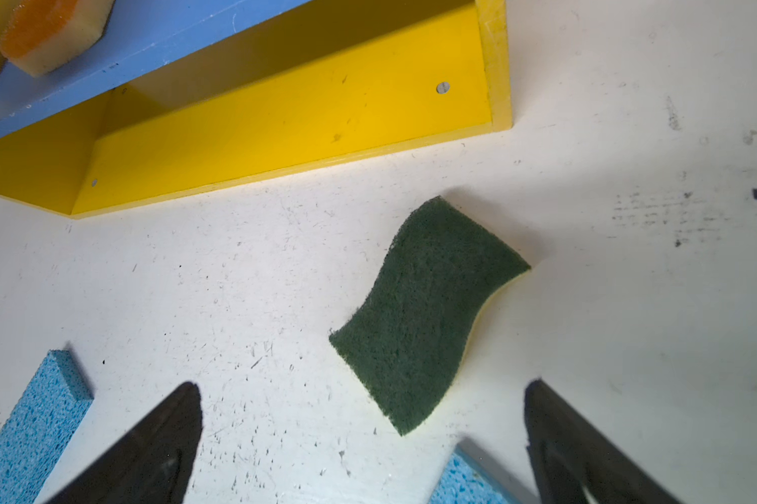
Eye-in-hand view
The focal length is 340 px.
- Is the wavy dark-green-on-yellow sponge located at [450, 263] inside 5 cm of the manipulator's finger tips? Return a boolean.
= False
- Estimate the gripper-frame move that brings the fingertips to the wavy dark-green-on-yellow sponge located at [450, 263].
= Right: 5.0 cm / down: 2.7 cm / forward: 10.0 cm
